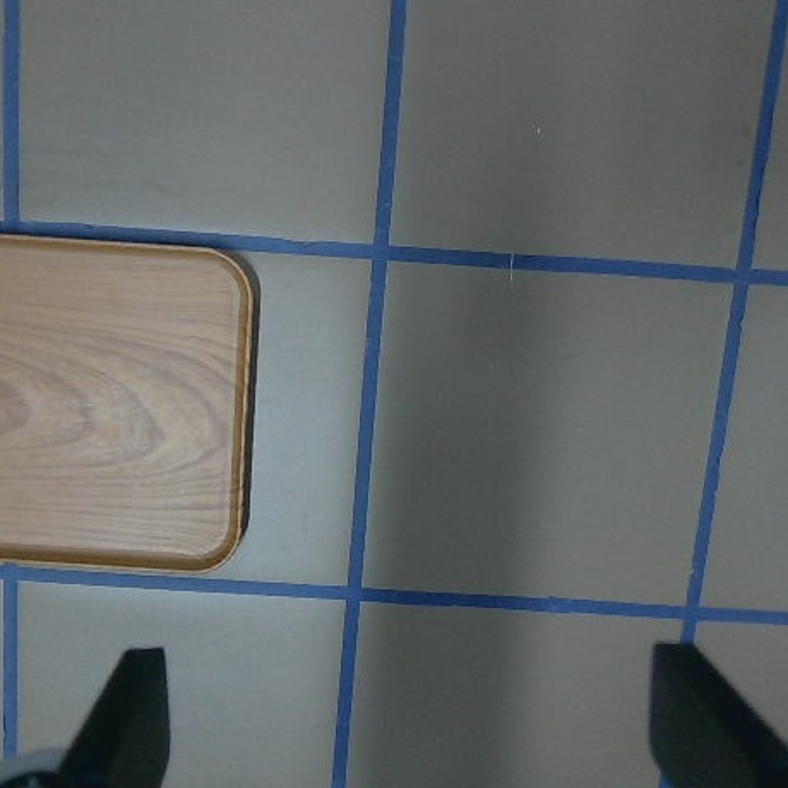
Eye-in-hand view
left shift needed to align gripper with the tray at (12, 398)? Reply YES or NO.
YES.

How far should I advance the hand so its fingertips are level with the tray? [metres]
The tray is 0.377 m ahead.

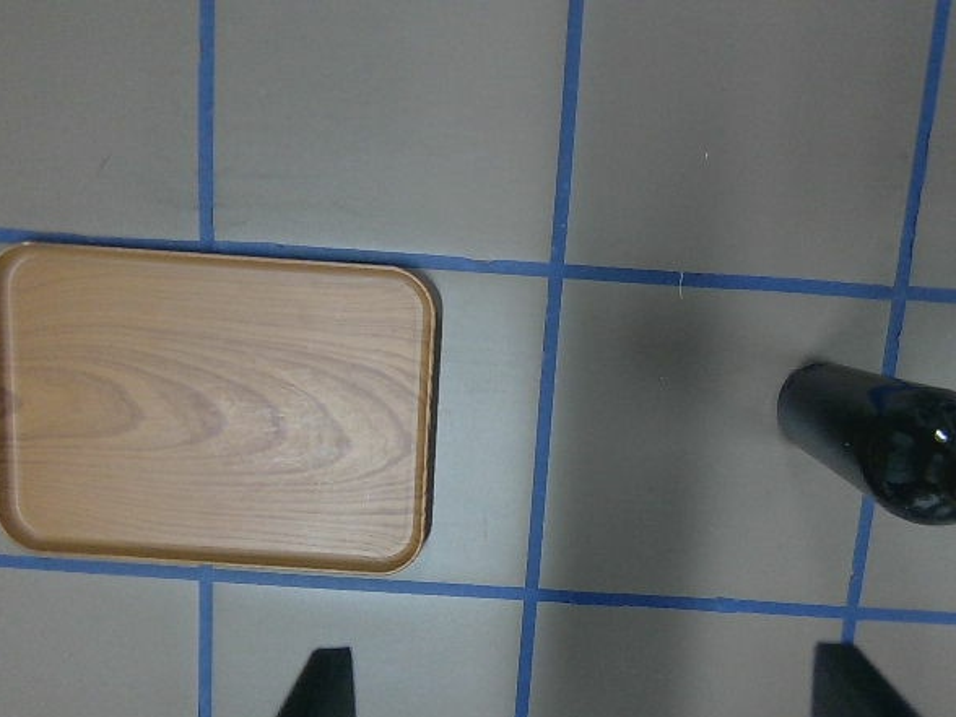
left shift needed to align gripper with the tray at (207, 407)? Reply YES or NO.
YES.

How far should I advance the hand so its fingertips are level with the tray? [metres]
The tray is 0.377 m ahead.

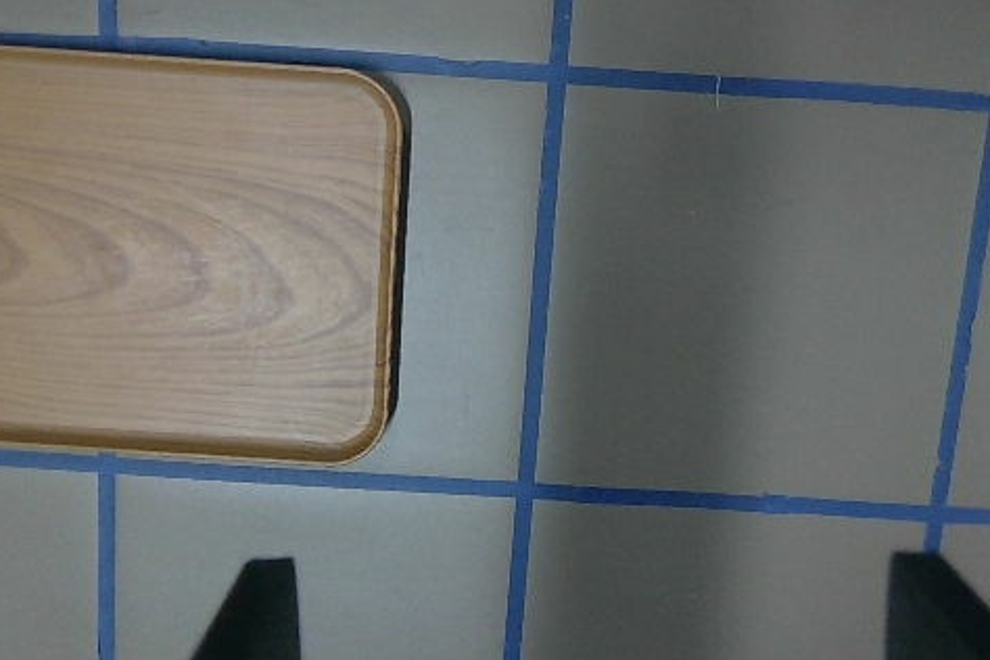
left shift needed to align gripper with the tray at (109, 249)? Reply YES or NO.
YES.

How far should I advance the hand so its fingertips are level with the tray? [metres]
The tray is 0.377 m ahead.

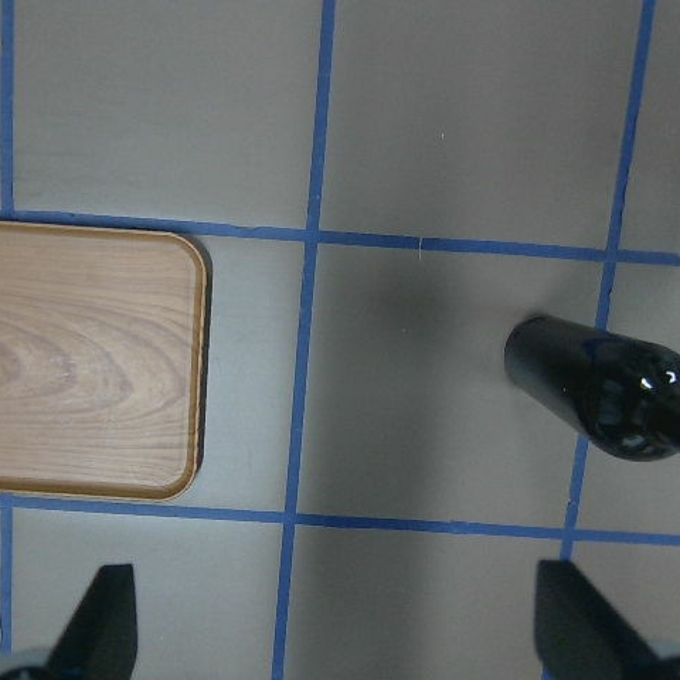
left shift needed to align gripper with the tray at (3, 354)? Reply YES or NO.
YES.

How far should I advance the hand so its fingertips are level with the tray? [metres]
The tray is 0.378 m ahead.

